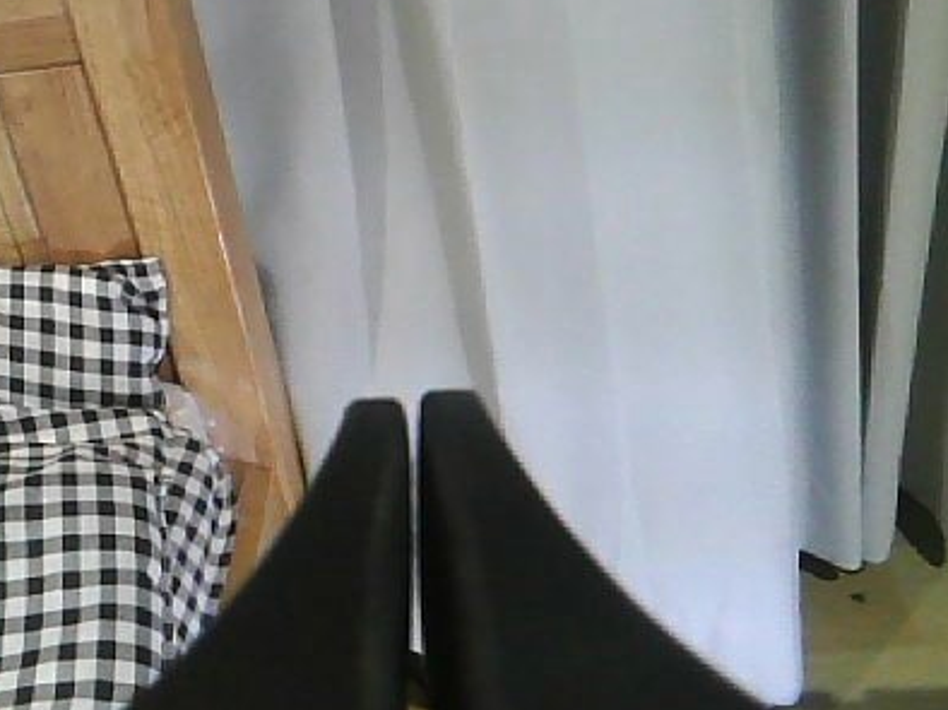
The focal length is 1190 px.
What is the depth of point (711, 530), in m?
1.003
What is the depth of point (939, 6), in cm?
93.5
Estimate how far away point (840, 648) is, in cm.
118.9
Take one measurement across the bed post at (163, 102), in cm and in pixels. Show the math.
Actual span ≈ 7.6 cm
Endpoints: (101, 118), (211, 91)
Span in pixels = √((211 - 101)² + (118 - 91)²) = 113 px
